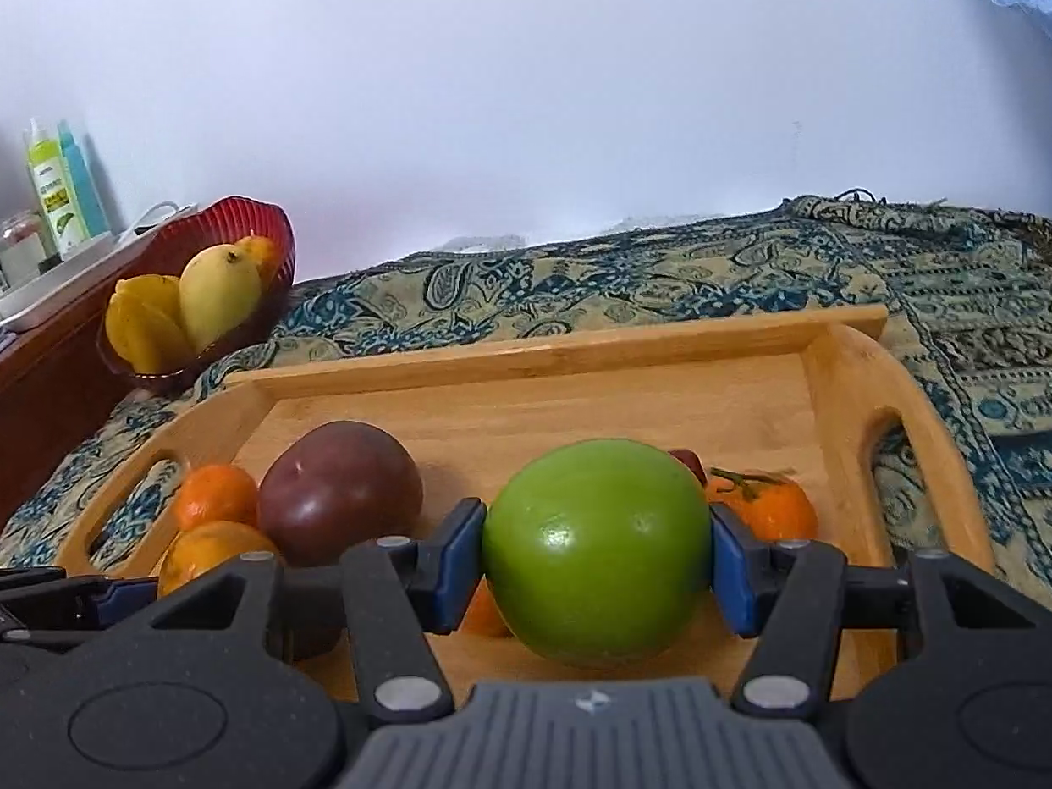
gripper opening for the green apple: 4.6 cm.
camera proximity the small orange at (219, 491) vs the green apple: The green apple.
point-to-point distance the small orange at (219, 491)–the green apple at (595, 540): 19.5 cm.
viewer distance to the tray at (802, 395): 25.7 cm.
